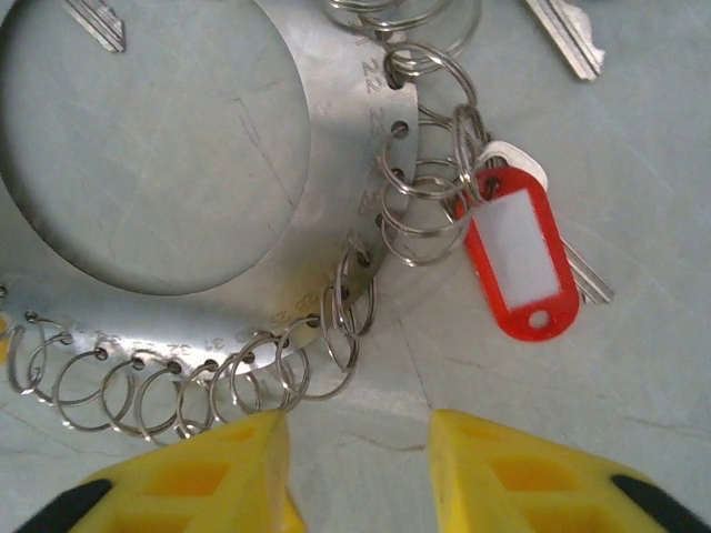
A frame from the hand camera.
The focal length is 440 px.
Question: which way must the silver key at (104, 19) travel sideways to end up centred in the photo?
Answer: right

Question: Assuming the fingertips can cover 0.12 meters in a straight line, is the red tag too far for them to reach?
Answer: nope

Question: On screen, must the red tag move down or up to reach the silver key?
Answer: up

